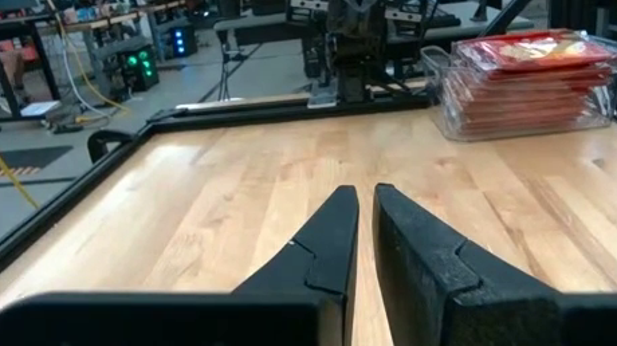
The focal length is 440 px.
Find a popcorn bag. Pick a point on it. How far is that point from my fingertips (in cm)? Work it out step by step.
Where the fingertips would meet: at (368, 211), depth ~ 11.0 cm
Popcorn bag: at (526, 83), depth ~ 55.2 cm
Forward = object depth - fingertip depth = 55.2 - 11.0 = 44.2 cm
Right of the fingertips ~ 24.3 cm
Down from the fingertips ~ -8.5 cm
Straight-line distance = sqrt(forward**2 + right**2 + down**2) = sqrt(44.2**2 + 24.3**2 + (-8.5)**2) = 51.2 cm
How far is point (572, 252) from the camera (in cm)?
35.5
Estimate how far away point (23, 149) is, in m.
3.56
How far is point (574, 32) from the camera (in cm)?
63.0
